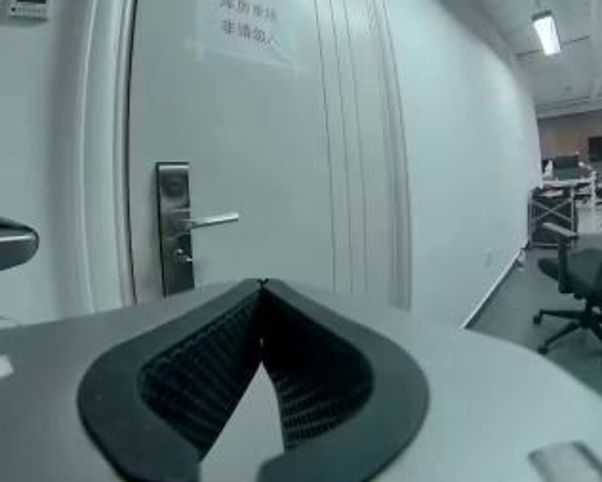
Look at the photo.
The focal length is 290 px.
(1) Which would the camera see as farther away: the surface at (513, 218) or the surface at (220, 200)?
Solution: the surface at (513, 218)
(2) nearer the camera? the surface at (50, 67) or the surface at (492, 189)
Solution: the surface at (50, 67)
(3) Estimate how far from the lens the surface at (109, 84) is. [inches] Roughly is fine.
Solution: roughly 17 inches
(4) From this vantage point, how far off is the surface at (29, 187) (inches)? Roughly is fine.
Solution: roughly 15 inches
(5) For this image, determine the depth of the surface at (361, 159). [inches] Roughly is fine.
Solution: roughly 35 inches
